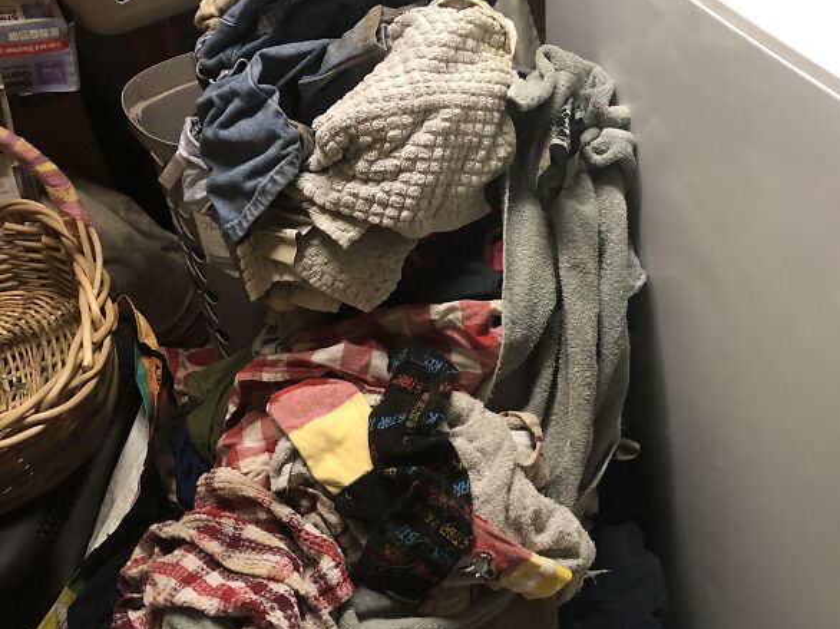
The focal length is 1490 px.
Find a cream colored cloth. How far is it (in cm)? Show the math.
Location: (406, 149)
Opposite edges: (326, 293), (489, 6)
Size in pixels = √((489 − 326)² + (293 − 6)²) = 330 px
Real size ≈ 40.8 cm
Depth = focal length × real size / size in pixels = 1490 × 40.8 / 330 = 184.2 cm
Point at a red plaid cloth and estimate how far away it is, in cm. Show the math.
Location: (354, 366)
Opposite edges: (220, 440), (500, 305)
Size in pixels = √((500 − 220)² + (440 − 305)²) = 311 px
Real size ≈ 40.5 cm
Depth = focal length × real size / size in pixels = 1490 × 40.5 / 311 = 194.0 cm
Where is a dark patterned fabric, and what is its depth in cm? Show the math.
Location: (412, 482)
Opposite edges: (406, 596), (420, 347)
Size in pixels = √((420 − 406)² + (596 − 347)²) = 249 px
Real size ≈ 30.3 cm
Depth = focal length × real size / size in pixels = 1490 × 30.3 / 249 = 181.3 cm
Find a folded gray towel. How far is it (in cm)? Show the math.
Location: (569, 277)
Opposite edges: (569, 53), (569, 505)
Size in pixels = 505 − 53 = 452 px
Real size ≈ 58.6 cm
Depth = focal length × real size / size in pixels = 1490 × 58.6 / 452 = 193.2 cm
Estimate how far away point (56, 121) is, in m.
2.573
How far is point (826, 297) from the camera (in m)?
1.651
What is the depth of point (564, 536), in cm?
189.1
